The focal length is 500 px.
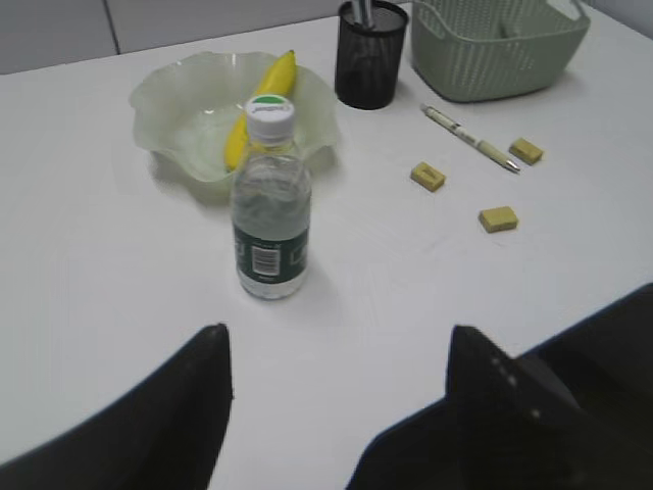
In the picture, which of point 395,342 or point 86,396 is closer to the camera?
point 86,396

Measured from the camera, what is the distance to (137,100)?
19.89 inches

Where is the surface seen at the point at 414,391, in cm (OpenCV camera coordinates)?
(6.5, 12.2, 37.4)

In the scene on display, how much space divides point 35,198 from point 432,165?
0.400 meters

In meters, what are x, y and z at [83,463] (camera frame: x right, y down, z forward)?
(-0.032, 0.031, 0.066)

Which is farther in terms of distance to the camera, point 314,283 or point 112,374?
point 314,283

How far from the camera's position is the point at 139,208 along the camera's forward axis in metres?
0.478

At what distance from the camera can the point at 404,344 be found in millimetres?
399

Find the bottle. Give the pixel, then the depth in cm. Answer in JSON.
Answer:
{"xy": [268, 213], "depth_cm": 34.5}

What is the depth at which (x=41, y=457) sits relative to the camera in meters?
0.068

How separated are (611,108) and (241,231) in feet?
1.782

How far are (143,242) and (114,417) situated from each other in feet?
1.291

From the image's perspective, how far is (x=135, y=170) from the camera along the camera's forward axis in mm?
513

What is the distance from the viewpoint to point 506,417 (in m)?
0.084

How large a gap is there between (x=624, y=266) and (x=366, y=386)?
0.918 feet

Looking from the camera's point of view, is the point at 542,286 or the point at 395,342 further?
the point at 542,286

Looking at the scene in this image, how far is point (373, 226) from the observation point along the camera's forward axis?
48.5 centimetres

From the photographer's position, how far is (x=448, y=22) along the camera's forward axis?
0.704 meters
